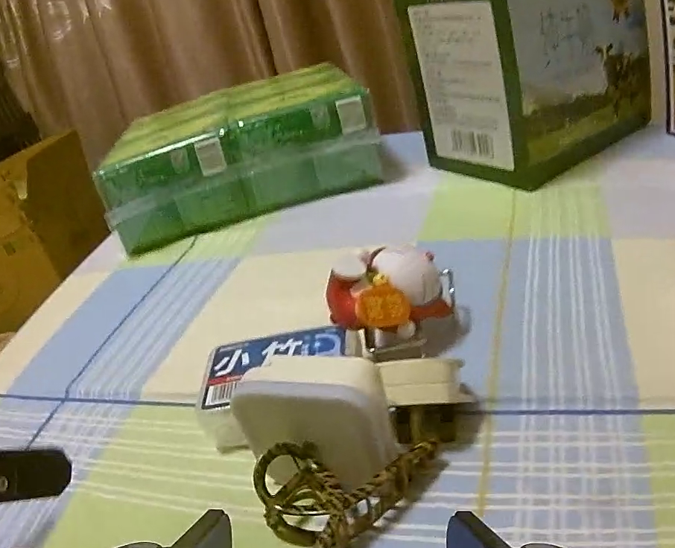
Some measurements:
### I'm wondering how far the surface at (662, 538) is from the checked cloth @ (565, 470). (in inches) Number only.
2.2

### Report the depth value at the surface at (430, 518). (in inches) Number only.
8.5

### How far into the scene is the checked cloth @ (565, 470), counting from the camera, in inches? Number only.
8.7

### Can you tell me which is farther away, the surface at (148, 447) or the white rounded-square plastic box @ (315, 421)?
surface at (148, 447)

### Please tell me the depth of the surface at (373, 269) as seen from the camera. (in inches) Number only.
11.6

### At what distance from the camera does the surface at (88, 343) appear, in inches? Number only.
16.4

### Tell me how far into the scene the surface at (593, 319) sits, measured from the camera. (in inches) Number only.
12.0

